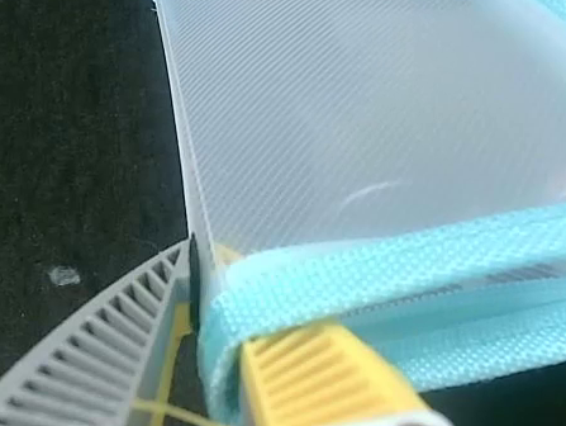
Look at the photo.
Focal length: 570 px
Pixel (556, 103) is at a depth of 0.241 m.
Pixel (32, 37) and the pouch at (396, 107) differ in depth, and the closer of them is the pouch at (396, 107).
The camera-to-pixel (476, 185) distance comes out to 0.224 m.
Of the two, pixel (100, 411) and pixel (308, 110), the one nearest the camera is pixel (100, 411).
